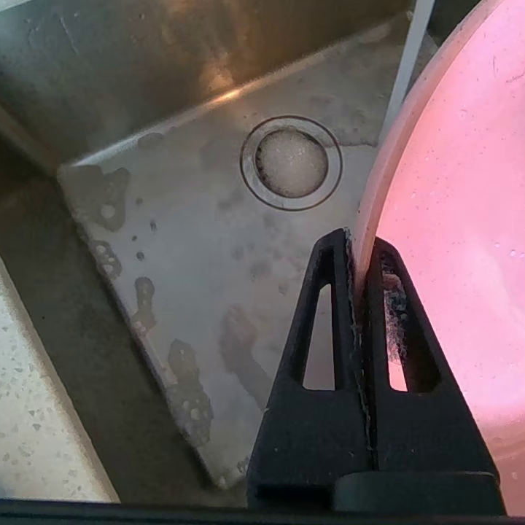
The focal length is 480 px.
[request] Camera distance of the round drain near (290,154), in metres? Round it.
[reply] It's roughly 0.55 metres from the lens.
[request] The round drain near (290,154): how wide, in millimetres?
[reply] Around 117 millimetres, I'd say.
